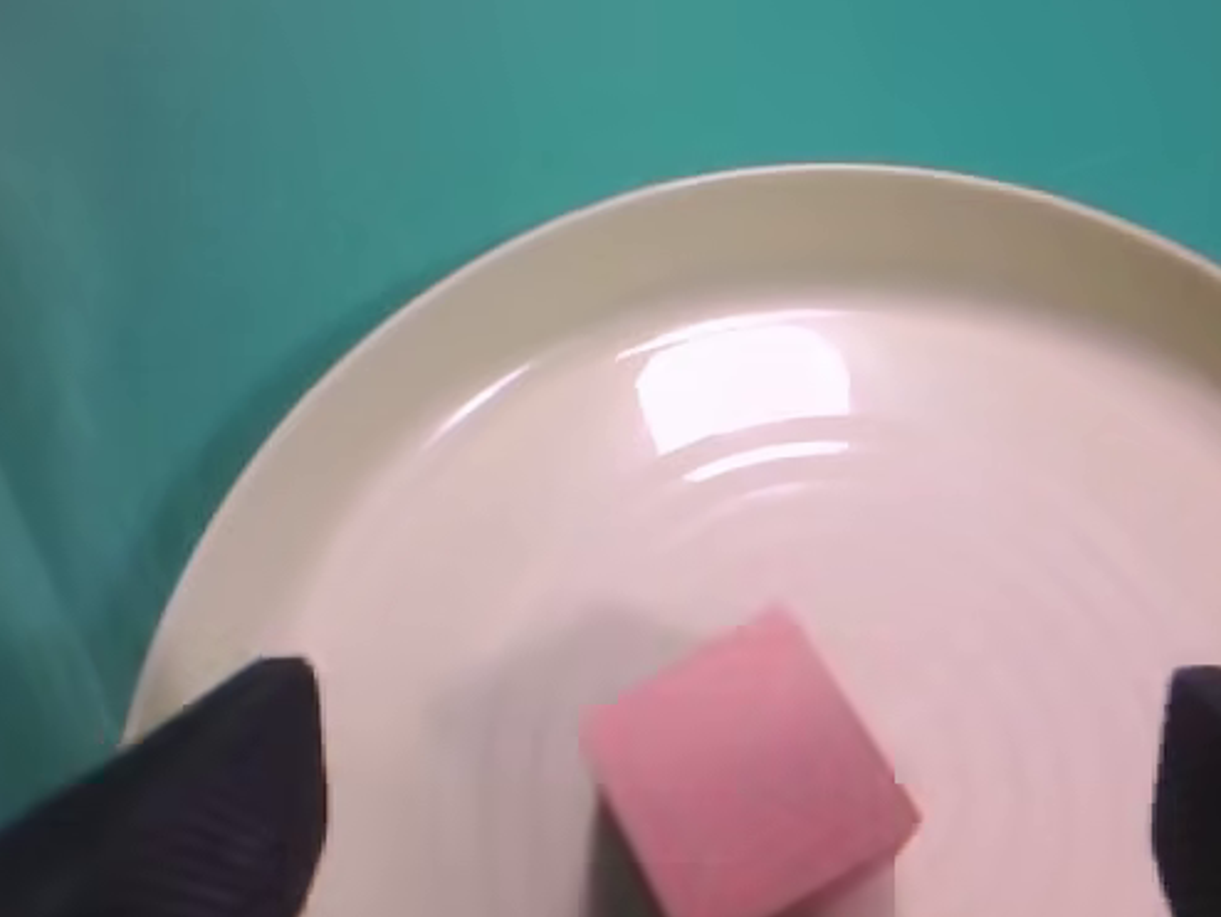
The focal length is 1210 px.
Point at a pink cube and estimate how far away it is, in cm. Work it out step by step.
Position in the image: (745, 782)
Opposite edges: (676, 664), (812, 902)
Apparent size = sqrt((812 - 676)^2 + (902 - 664)^2) = 274 px
Actual size: about 3.1 cm
Distance = focal length * actual size / apparent size = 1210 * 3.1 / 274 = 13.7 cm
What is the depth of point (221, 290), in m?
0.220
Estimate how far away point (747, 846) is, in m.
0.135
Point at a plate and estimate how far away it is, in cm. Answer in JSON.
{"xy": [1061, 329], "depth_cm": 20.5}
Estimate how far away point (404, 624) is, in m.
0.183
